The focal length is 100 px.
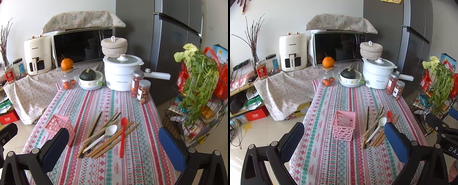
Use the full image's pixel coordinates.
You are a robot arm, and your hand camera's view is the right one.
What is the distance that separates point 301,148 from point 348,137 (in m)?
0.192

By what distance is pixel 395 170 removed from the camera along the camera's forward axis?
0.222 metres

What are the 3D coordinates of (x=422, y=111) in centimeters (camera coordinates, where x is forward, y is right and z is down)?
(51.7, 57.3, 13.1)

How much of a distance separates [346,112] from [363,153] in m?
0.174

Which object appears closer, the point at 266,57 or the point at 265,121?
the point at 266,57

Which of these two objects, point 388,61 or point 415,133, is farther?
point 388,61

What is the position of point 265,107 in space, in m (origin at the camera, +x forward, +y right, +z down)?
(0.743, -0.814, 0.148)

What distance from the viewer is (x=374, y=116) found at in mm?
467

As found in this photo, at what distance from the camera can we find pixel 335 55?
74.2 cm

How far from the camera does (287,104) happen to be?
68.8 centimetres

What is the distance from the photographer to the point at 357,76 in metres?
0.680

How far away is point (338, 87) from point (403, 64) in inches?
23.16

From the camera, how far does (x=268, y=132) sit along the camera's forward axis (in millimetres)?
624

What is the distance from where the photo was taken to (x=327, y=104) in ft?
1.720

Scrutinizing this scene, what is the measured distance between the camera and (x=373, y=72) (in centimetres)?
59.4

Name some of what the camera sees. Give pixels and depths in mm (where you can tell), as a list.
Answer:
- striped tablecloth (322, 118): 448 mm
- white spoon (376, 128): 385 mm
- pink basket (344, 125)
- red spoon (389, 115): 454 mm
- table (332, 162): 273 mm

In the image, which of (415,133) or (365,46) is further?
(365,46)

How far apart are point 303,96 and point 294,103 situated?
0.117 metres
